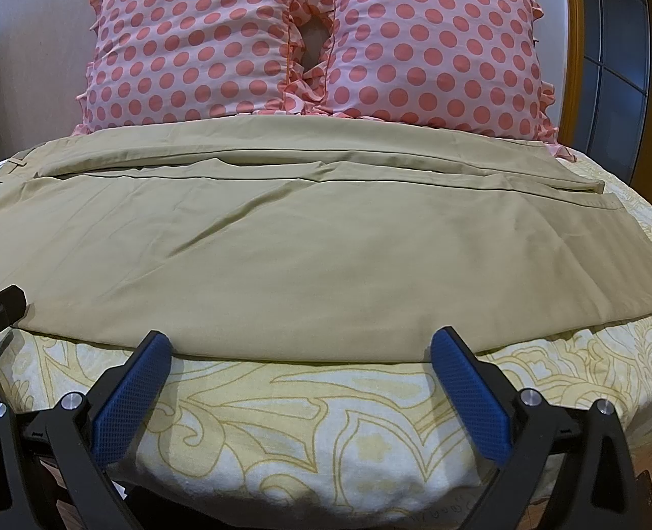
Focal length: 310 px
Q1. The spot at (406,385) — depth in centimetres? Return JSON.
A1. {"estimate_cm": 11.9}

Q2. Quick sanity check: the spot at (229,92) more than 20 cm out from the camera? Return JSON.
A2. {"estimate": true}

Q3. What distance separates the spot at (180,313) from the camera in centimetres? Return JSON.
A3. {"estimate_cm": 13.5}

Q4. which one closer to camera, the spot at (508,292) or the yellow patterned sheet at pixel (334,421)? Return JSON.
A4. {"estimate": "yellow patterned sheet at pixel (334,421)"}

Q5. Tell me how far into the scene the spot at (421,376) sits, measured from the camera. Answer in centimetres. Return JSON.
A5. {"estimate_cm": 12.2}

Q6. Give me the direct distance from the spot at (508,292) to the yellow patterned sheet at pixel (334,421). Answer in centimetres. Return JSON.
A6. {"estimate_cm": 11.9}

Q7. Give the depth of the spot at (485,388) relative to the camera. Answer in centimetres. Return JSON.
A7. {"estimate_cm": 8.0}

